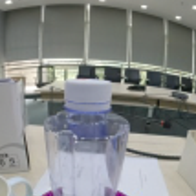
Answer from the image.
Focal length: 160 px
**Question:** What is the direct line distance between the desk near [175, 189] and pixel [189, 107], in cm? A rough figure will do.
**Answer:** Somewhere around 151 centimeters.

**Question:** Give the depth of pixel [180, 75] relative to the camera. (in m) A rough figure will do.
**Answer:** Close to 5.34 meters.

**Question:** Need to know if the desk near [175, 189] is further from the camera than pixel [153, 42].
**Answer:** No.

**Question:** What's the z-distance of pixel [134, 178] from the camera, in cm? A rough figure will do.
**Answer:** It's roughly 34 centimeters from the lens.

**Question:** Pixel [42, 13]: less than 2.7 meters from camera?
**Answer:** No.

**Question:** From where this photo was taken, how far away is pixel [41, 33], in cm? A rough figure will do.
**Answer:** 462 centimeters, roughly.

